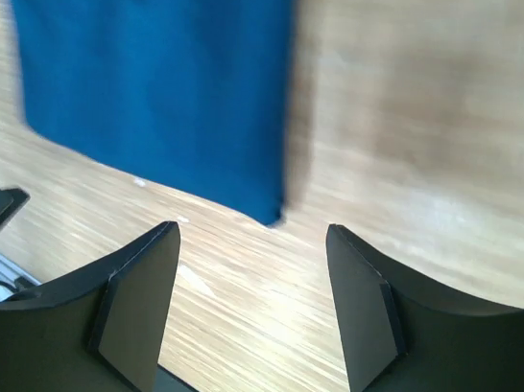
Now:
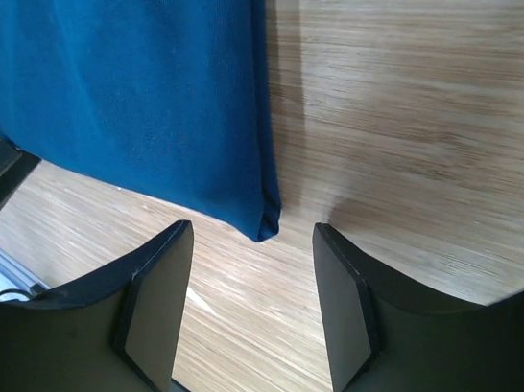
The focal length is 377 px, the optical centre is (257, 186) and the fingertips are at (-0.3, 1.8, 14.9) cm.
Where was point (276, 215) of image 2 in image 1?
[283, 209]
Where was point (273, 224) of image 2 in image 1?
[281, 216]
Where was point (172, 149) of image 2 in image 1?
[207, 152]
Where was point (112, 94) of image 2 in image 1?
[161, 103]
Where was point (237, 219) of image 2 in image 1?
[255, 209]
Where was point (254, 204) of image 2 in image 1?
[271, 197]
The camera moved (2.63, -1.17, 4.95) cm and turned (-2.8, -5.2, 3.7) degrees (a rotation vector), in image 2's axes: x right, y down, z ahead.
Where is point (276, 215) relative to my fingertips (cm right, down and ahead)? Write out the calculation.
Same point in image 1: (283, 209)
Lens distortion: small
With the camera's turn undone = (283, 209) rotated by (2.8, 5.2, -3.7) degrees = (318, 188)
Shift in x = 318 - 276 = 42 px
Pixels from centre = 318 - 257 = 61 px
Depth = (focal length × move right - pixels from centre × move ahead) / shift = (377 × 2.63 - 61 × 4.95) / 42 = (991.51 - 301.95) / 42 = 689.56 / 42 = 16.4 cm
Right of the camera = (x - centre x) × depth / focal length = (276 - 257) × 16.4 / 377 = 0.8 cm
Down from the camera = (y - centre y) × depth / focal length = (215 - 186) × 16.4 / 377 = 1.3 cm
Offset = (right, down, depth) - fingertips = (0.8, 1.3, 16.4) - (-0.3, 1.8, 14.9) = (1.1, -0.5, 1.5) cm
Is that point where the fingertips would close? maybe
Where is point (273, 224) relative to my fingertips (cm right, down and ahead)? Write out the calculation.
Same point in image 1: (281, 216)
Lens distortion: small
With the camera's turn undone = (281, 216) rotated by (2.8, 5.2, -3.7) degrees = (317, 195)
Shift in x = 317 - 273 = 44 px
Pixels from centre = 317 - 257 = 60 px
Depth = (focal length × move right - pixels from centre × move ahead) / shift = (377 × 2.63 - 60 × 4.95) / 44 = (991.51 - 297) / 44 = 694.51 / 44 = 15.8 cm
Right of the camera = (x - centre x) × depth / focal length = (273 - 257) × 15.8 / 377 = 0.7 cm
Down from the camera = (y - centre y) × depth / focal length = (224 - 186) × 15.8 / 377 = 1.6 cm
Offset = (right, down, depth) - fingertips = (0.7, 1.6, 15.8) - (-0.3, 1.8, 14.9) = (1.0, -0.2, 0.9) cm
Is that point where the fingertips would close? maybe
